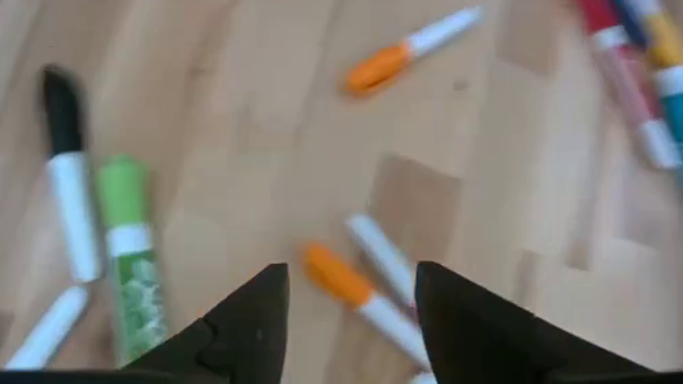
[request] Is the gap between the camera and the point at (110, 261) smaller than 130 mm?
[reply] Nope
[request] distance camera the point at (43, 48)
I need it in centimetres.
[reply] About 17.9 cm
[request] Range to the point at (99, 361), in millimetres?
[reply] About 169 mm
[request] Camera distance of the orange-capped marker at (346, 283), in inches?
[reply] About 7.6 in
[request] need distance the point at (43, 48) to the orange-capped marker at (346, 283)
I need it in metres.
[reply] About 0.164 m
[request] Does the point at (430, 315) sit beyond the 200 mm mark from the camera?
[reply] Nope
